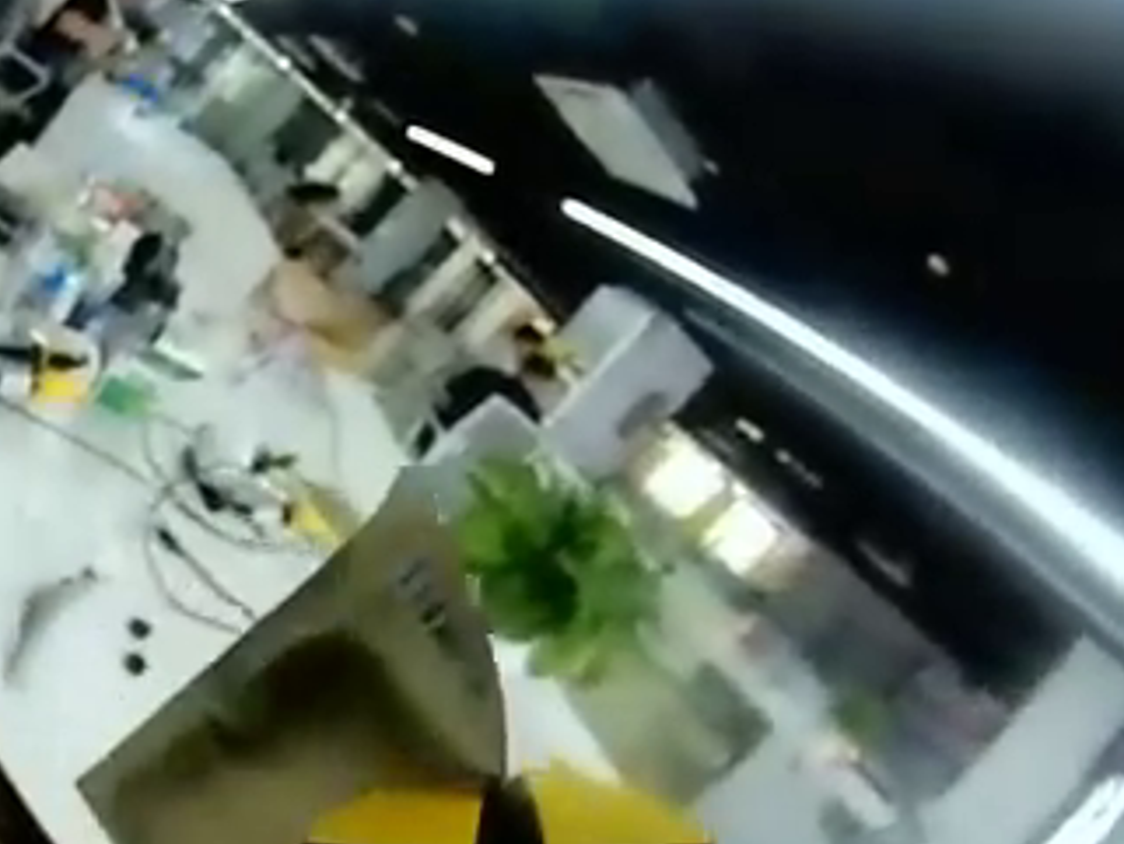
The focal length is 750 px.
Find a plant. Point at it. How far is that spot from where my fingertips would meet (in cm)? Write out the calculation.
Where the fingertips would meet: at (555, 742), depth ~ 12.8 cm
Plant: at (551, 551), depth ~ 90.2 cm
Forward = object depth - fingertip depth = 90.2 - 12.8 = 77.4 cm
Right of the fingertips ~ 5.9 cm
Down from the fingertips ~ 8.2 cm
Straight-line distance = sqrt(forward**2 + right**2 + down**2) = sqrt(77.4**2 + 5.9**2 + 8.2**2) = 78.1 cm
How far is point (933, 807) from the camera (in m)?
4.201
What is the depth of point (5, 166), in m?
1.106
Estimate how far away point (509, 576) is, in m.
0.918
